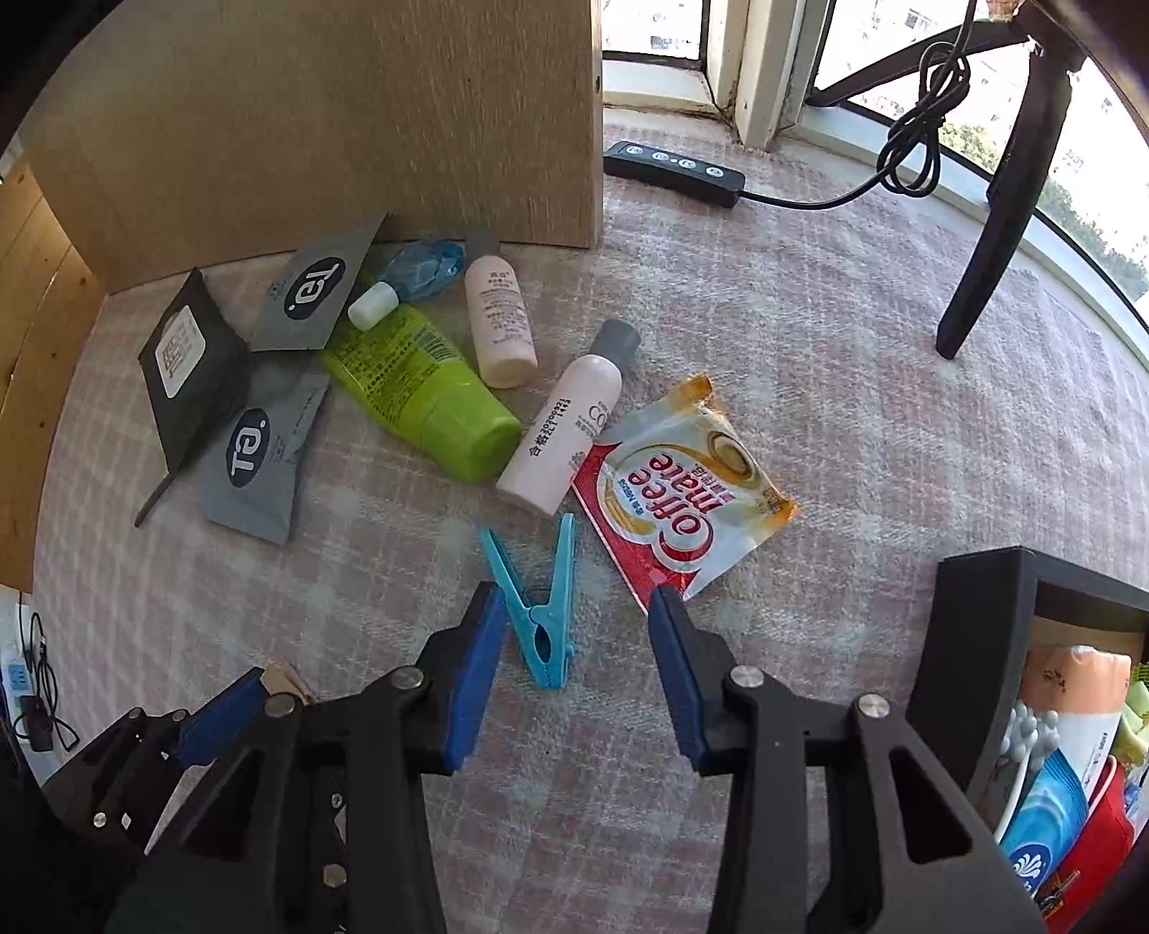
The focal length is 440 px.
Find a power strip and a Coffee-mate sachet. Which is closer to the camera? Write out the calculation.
Power strip: pixel (676, 162), depth: about 16.3 cm
Coffee-mate sachet: pixel (683, 489), depth: about 13.6 cm
Depths: 13.6 < 16.3
Closer: Coffee-mate sachet
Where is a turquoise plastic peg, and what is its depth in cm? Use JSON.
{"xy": [539, 626], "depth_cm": 12.5}
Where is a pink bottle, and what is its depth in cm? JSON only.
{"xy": [568, 439], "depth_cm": 13.0}
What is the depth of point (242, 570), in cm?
14.9
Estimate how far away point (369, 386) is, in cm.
14.8
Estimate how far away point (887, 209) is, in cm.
16.4
